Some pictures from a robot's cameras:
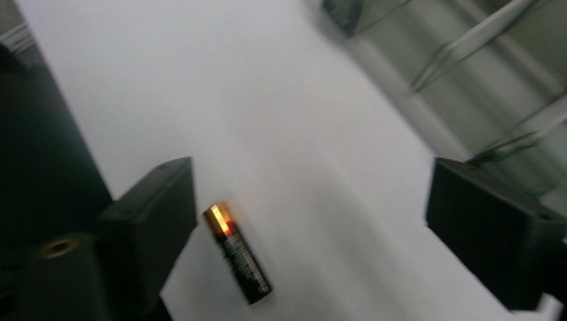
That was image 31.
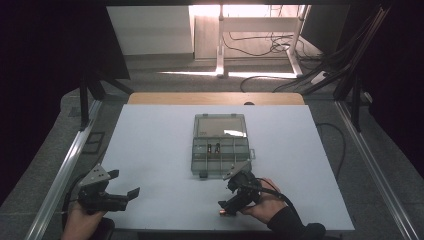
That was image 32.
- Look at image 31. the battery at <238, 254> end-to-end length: 5 cm
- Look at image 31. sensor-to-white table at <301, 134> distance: 16 cm
